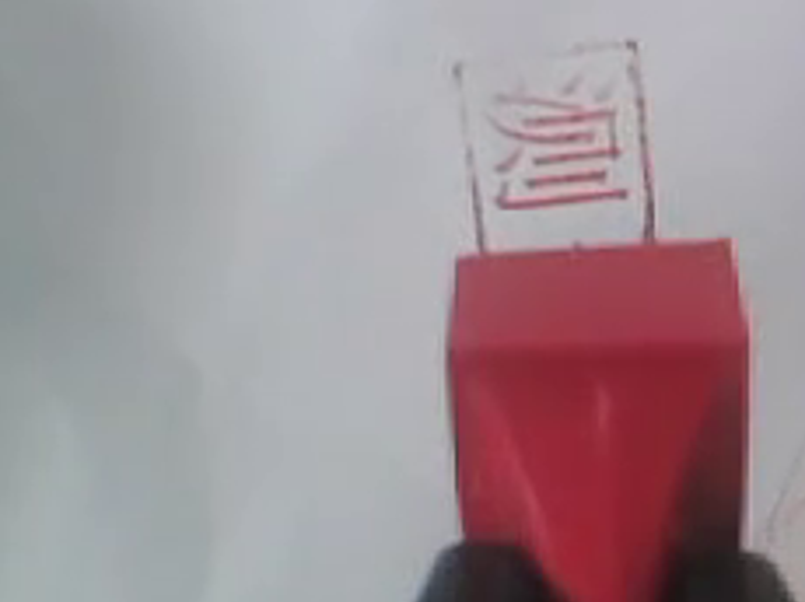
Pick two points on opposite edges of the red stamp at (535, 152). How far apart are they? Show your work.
Real size: about 2.0 cm
Edge pixels: (466, 161), (647, 138)
Apparent size = sqrt((647 - 466)^2 + (161 - 138)^2) = 182 px
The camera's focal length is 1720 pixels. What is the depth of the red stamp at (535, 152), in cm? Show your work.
Distance from the camera = focal length * real size / apparent size = 1720 * 2.0 / 182 = 18.9 cm
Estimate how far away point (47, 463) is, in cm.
19.5
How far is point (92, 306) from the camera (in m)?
0.19
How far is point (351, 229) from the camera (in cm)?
19.0
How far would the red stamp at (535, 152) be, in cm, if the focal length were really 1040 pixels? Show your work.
Distance from the camera = focal length * real size / apparent size = 1040 * 2.0 / 182 = 11.4 cm
